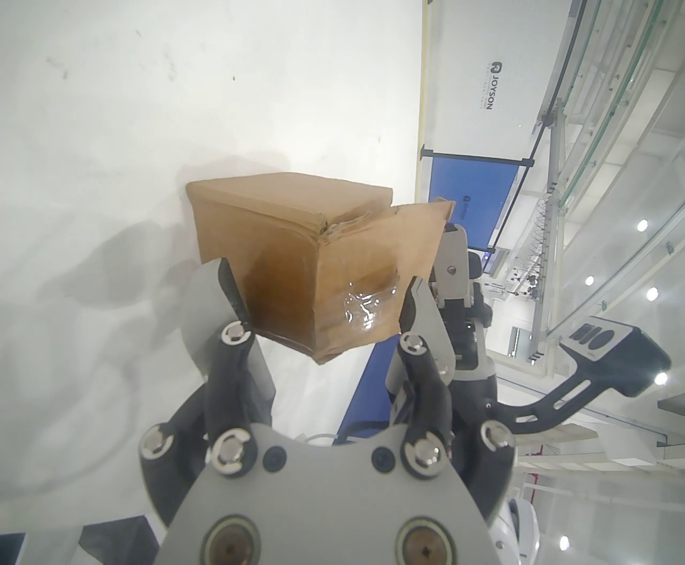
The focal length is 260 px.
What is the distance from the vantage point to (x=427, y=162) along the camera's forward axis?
10.521 feet

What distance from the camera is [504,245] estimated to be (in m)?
5.567

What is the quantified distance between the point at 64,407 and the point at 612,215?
256.22 inches

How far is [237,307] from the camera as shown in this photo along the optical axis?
0.327ft

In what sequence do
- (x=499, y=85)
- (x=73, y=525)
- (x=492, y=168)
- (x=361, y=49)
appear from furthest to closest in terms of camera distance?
(x=492, y=168) > (x=499, y=85) > (x=361, y=49) > (x=73, y=525)

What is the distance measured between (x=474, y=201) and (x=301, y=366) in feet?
12.140

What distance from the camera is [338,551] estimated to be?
45 millimetres

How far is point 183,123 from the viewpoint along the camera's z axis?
115 millimetres

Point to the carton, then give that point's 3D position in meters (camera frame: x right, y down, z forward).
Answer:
[279, 251], at (-0.022, -0.013, 0.107)

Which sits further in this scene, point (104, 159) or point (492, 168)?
point (492, 168)

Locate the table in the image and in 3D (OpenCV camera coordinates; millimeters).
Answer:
(108, 133), at (-85, -57, 91)

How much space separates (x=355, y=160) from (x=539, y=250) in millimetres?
6875

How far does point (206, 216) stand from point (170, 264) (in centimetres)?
3.1

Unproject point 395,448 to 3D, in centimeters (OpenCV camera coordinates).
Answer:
(1.6, 4.1, 6.2)

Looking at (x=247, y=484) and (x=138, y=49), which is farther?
(x=138, y=49)

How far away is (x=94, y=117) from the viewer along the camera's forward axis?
86mm

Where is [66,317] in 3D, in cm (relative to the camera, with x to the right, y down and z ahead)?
(-10.6, 1.4, 9.5)

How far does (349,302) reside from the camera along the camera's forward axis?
0.121 m

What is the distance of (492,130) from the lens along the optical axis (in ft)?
8.453
